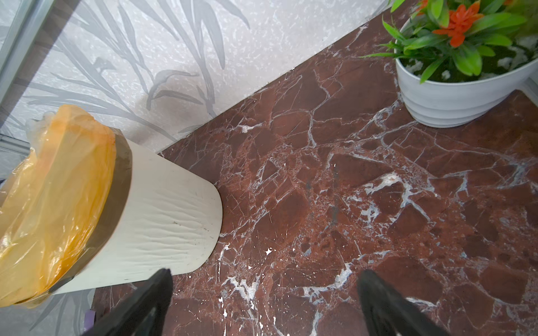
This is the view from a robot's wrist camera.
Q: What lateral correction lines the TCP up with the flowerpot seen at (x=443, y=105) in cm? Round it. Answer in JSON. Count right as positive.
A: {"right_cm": 21}
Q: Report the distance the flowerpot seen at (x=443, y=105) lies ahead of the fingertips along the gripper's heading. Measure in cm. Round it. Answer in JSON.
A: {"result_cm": 17}
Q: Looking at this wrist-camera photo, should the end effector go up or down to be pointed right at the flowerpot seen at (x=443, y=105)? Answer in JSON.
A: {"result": "up"}
